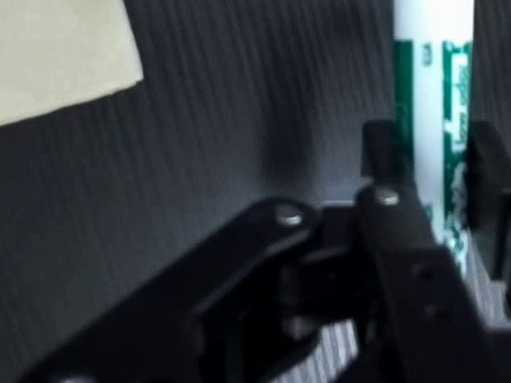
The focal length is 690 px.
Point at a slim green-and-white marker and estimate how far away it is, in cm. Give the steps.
Position in the image: (434, 1)
Edges: (394, 117), (469, 117)
Size in pixels = 469 - 394 = 75 px
Physical size ≈ 1.7 cm
Depth = focal length × physical size / size in pixels = 690 × 1.7 / 75 = 15.6 cm
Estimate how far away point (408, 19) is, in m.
0.152
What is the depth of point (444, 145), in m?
0.152
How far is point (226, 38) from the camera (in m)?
0.204
